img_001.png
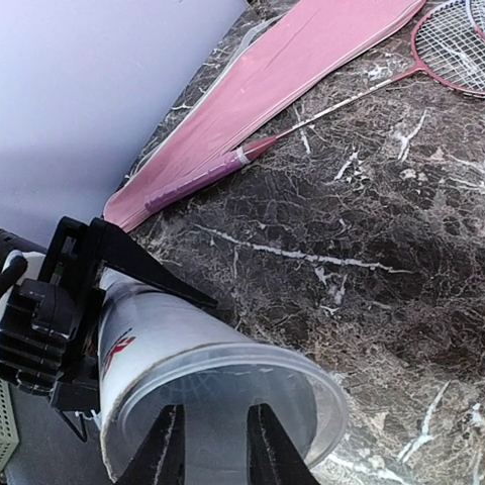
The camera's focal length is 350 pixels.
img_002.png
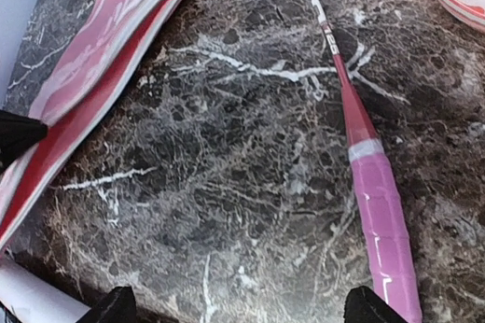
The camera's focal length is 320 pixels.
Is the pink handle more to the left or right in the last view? right
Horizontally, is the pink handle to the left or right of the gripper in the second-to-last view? left
